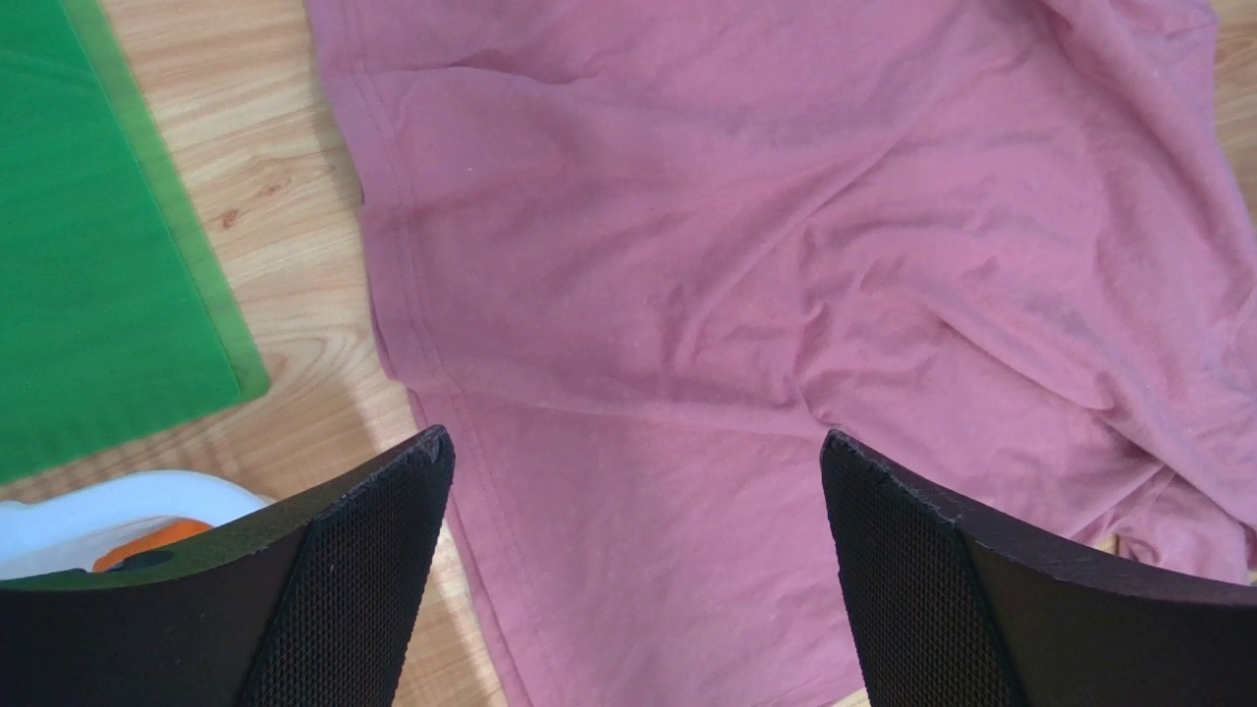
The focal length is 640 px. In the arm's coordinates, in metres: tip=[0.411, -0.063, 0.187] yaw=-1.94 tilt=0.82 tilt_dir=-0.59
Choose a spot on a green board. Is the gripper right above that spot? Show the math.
Green board: at (88, 250)
Where the gripper would land: (554, 368)
Gap right in the picture ≈ -0.194 m
Gap up in the picture ≈ 0.052 m
Picture right, in the arm's axes = (cos(yaw), sin(yaw)) = (cos(-1.94), sin(-1.94)) = (-0.361, -0.933)
Picture up, in the arm's axes = (-sin(yaw), cos(yaw)) = (0.933, -0.361)
Move = gap right × picture right + gap up × picture up = -0.194 × (-0.361, -0.933) + 0.052 × (0.933, -0.361) = (0.119, 0.162) m
Target = tip + move = (0.411, -0.063) + (0.119, 0.162) = (0.530, 0.099) m
Distance to move = √(0.119² + 0.162²) = 0.201 m
Lined up (within 0.02 m)? 0.201 ≥ 0.02, so no
